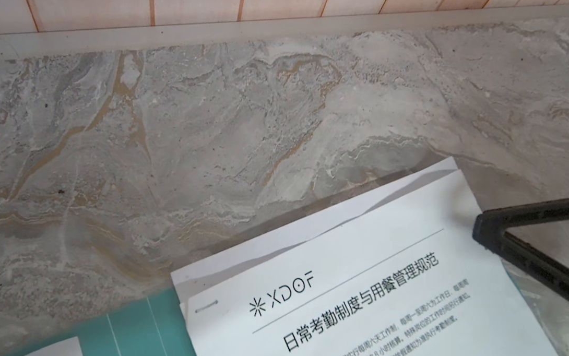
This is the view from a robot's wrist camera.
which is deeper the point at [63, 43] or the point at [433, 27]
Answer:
the point at [433, 27]
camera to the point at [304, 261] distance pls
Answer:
21.1 cm
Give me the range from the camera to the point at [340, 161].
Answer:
25.3 cm
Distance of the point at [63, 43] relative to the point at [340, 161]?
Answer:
20.6 cm
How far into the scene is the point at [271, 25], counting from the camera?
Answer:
31.1 cm
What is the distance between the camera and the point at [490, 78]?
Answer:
34.0 cm
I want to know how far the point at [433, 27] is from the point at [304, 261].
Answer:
24.9 cm
